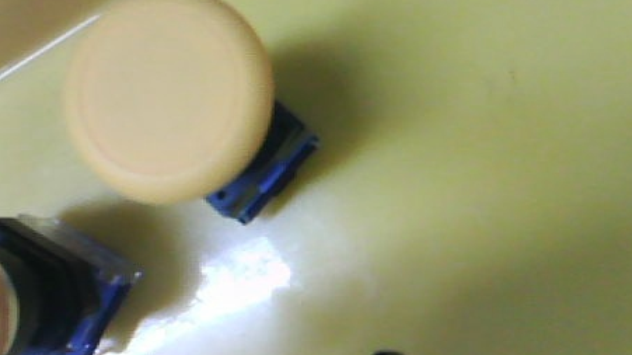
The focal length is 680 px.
(1) Getting the yellow button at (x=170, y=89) to the yellow tray at (x=499, y=68) means moving it which way on screen, right or left?
Solution: Right.
(2) Camera-relative depth: does the yellow button move closer or farther to get to the yellow tray at (x=499, y=68)?
Solution: Farther.
(3) If the fingers spread to 50 mm, is the yellow button narrow enough for them? Yes or no?
Solution: Yes.
